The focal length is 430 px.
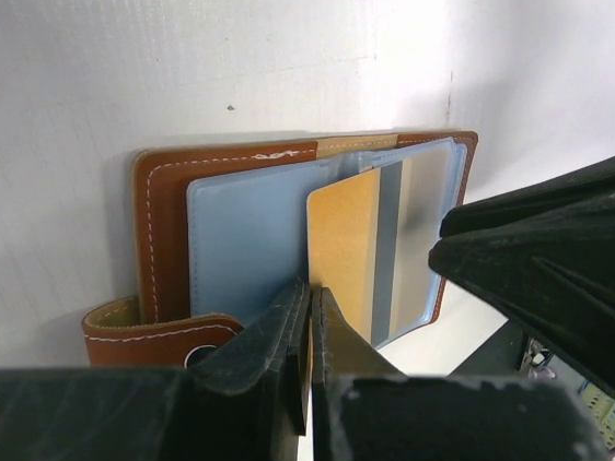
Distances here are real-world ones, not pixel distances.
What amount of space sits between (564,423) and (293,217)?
0.365 feet

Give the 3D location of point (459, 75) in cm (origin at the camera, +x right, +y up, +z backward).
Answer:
(6.5, 6.6, -18.2)

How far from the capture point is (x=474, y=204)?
172mm

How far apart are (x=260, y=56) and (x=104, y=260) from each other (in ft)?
0.224

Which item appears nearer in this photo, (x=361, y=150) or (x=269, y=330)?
(x=269, y=330)

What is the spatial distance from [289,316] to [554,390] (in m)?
0.080

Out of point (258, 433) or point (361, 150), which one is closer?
point (258, 433)

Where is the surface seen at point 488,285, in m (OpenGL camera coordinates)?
(0.067, -0.020, -0.154)

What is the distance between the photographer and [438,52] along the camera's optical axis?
168 millimetres

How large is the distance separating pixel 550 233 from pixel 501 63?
105 millimetres

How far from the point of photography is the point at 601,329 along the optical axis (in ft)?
0.450

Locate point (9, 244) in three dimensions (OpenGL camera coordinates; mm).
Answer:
(-65, -3, -94)

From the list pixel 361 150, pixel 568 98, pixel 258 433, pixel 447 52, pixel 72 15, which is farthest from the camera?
pixel 568 98

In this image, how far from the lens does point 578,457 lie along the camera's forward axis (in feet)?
0.096

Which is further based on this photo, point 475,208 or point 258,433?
point 475,208

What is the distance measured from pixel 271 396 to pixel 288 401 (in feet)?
0.050

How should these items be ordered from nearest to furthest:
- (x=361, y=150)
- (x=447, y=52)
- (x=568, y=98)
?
(x=361, y=150)
(x=447, y=52)
(x=568, y=98)

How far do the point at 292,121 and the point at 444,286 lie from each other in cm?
15.2

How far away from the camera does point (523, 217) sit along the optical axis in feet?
0.531

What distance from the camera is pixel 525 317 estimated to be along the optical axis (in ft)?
0.488

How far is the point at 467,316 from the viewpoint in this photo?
28.1cm

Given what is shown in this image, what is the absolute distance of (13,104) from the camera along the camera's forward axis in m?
0.087

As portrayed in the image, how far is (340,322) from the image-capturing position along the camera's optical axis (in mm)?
103
